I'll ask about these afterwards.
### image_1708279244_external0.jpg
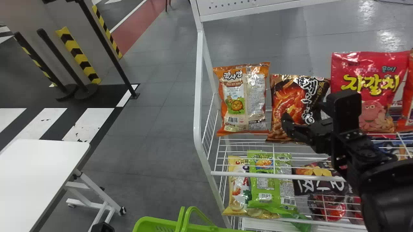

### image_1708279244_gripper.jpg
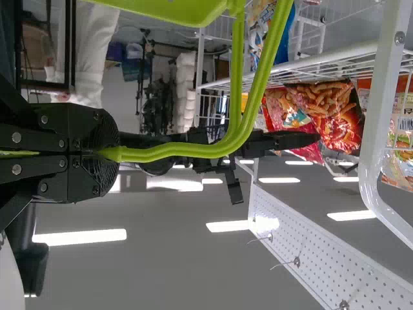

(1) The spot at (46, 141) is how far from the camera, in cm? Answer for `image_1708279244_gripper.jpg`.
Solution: 13 centimeters.
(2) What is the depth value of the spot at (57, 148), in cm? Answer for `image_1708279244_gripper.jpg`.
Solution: 14 centimeters.
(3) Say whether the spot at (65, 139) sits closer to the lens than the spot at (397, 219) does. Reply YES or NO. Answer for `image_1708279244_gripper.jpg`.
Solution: YES.
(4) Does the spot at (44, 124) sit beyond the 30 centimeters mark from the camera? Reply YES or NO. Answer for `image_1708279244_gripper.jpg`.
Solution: NO.
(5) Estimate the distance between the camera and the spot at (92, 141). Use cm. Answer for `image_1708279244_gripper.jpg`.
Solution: 16 centimeters.
